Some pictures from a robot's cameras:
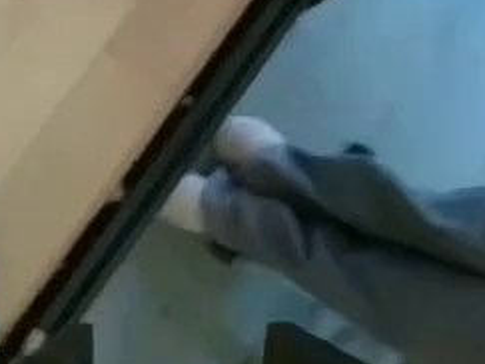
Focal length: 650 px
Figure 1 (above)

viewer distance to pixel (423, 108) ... 1.6 m
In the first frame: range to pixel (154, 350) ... 1.4 m
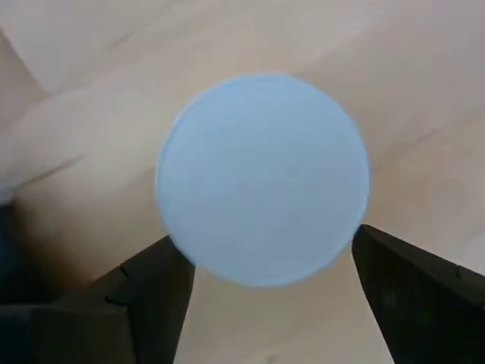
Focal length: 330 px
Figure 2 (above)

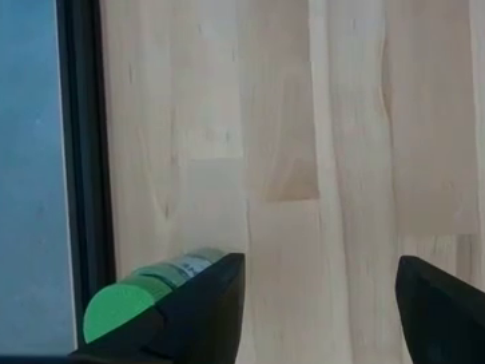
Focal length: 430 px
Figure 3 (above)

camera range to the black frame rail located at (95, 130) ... 0.3 m
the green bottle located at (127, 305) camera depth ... 0.2 m
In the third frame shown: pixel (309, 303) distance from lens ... 0.3 m
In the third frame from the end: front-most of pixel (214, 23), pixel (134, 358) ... Pixel (214, 23)
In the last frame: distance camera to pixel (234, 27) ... 0.3 m
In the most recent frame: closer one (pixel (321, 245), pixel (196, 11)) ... Pixel (321, 245)
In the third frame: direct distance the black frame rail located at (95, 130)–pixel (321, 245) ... 0.2 m
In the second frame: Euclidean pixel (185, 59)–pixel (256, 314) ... 0.1 m
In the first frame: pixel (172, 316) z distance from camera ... 1.4 m
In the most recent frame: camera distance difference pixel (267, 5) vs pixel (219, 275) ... 0.2 m
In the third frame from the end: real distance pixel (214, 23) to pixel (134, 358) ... 1.1 m
